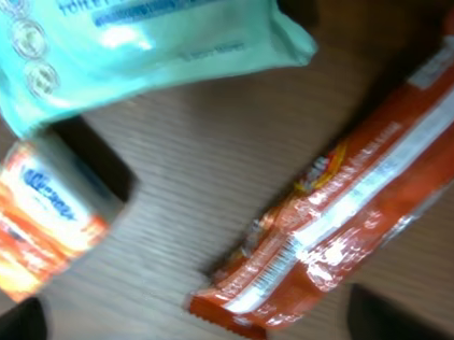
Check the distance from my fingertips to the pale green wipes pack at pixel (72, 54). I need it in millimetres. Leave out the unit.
99
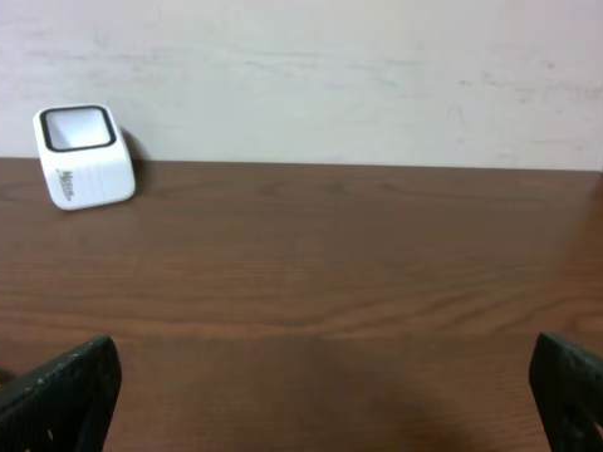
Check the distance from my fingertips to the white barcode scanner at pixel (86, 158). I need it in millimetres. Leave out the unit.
444
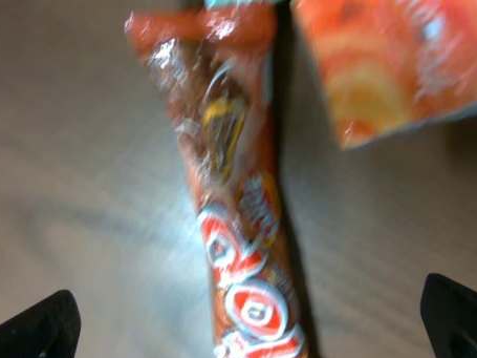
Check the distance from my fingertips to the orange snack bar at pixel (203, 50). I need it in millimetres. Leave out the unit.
85
